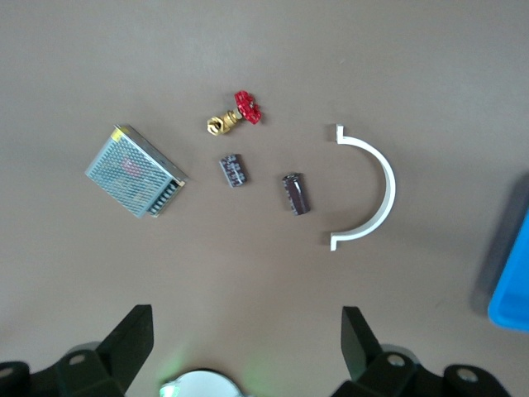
Query: Can you estimate how wide the perforated metal power supply box actually is?
Result: 5.1 in
Query: What is the distance between the camera and the blue tray?
Result: 21.3 in
